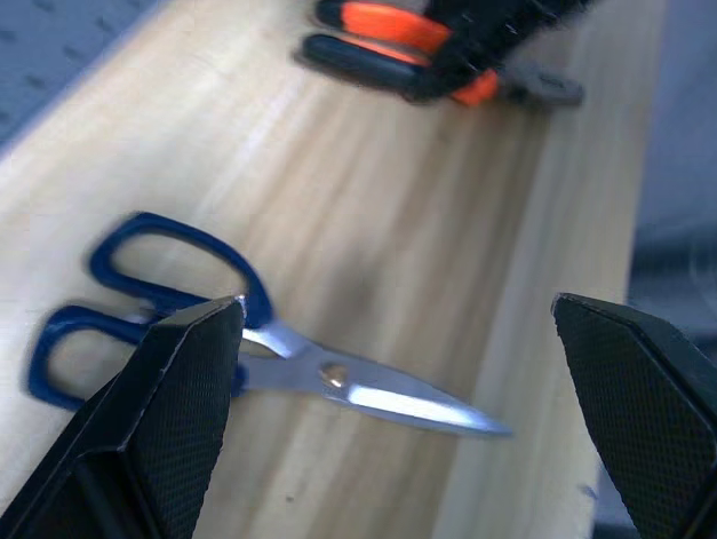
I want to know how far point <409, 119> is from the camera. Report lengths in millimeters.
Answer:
233
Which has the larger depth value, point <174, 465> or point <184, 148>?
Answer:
point <184, 148>
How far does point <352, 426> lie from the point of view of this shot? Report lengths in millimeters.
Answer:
162
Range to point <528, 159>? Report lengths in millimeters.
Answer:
225
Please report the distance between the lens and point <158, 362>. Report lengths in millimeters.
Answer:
68
